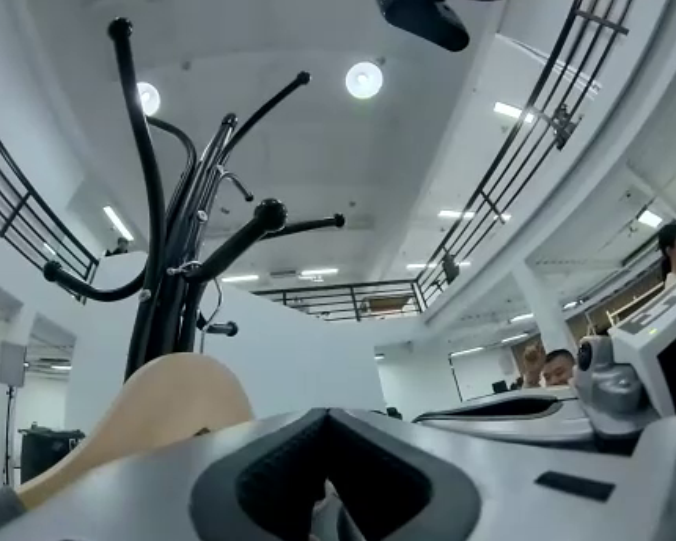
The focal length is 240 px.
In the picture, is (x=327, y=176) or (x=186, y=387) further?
(x=327, y=176)

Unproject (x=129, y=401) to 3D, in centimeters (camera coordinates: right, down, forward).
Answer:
(-10.6, 6.5, 8.4)

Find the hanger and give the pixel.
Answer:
(154,411)

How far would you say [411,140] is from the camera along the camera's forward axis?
4.089m

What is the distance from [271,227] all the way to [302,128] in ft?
15.184

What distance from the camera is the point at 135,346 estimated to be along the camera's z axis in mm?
137

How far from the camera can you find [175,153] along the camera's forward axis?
351.1cm

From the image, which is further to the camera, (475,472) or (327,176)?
(327,176)

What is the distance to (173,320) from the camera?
17.2 cm

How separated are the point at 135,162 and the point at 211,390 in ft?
15.877

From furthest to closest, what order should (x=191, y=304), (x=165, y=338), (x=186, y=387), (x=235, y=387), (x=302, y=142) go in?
(x=302, y=142)
(x=191, y=304)
(x=165, y=338)
(x=235, y=387)
(x=186, y=387)

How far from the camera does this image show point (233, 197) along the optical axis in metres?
4.844

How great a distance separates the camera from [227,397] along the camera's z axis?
0.126 metres

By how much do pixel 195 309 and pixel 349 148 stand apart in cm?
474.5

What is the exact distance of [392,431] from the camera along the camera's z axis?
0.074 meters

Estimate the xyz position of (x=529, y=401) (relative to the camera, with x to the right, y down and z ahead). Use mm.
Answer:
(129, 84, 121)

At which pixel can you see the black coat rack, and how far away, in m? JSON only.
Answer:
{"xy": [162, 260], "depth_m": 0.180}

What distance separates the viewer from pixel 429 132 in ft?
12.883

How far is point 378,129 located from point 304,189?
1.973m
